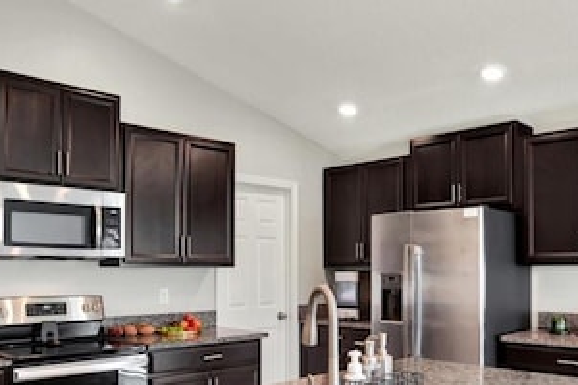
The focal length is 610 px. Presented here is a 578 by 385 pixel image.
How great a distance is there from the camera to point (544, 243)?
4007 mm

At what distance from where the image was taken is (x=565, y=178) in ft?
13.0

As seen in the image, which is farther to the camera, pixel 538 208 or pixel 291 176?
pixel 291 176

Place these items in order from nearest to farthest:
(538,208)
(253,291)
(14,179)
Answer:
(14,179)
(538,208)
(253,291)

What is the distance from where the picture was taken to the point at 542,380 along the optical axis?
7.17ft

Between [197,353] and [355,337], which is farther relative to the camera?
[355,337]

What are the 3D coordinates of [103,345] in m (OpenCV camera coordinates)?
(-1.11, 0.92, 3.57)

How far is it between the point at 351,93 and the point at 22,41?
7.26ft

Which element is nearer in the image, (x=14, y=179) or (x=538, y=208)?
(x=14, y=179)

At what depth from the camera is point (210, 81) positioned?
4.80m

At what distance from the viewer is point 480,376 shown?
7.40ft

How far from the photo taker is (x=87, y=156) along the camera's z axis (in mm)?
3650

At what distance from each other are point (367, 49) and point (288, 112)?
4.07 ft

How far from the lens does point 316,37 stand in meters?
3.96

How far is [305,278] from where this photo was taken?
5298 mm

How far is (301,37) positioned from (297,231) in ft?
6.00

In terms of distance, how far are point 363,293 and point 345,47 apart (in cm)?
216

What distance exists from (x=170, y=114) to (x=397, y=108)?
1700 mm

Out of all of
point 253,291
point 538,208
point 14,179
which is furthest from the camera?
point 253,291

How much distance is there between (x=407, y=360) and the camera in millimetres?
2628

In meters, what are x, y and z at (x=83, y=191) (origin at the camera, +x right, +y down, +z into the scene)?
(-1.19, 0.01, 3.60)

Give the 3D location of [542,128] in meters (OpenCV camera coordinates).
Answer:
(1.81, -0.45, 4.37)

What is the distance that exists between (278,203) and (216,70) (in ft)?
4.13
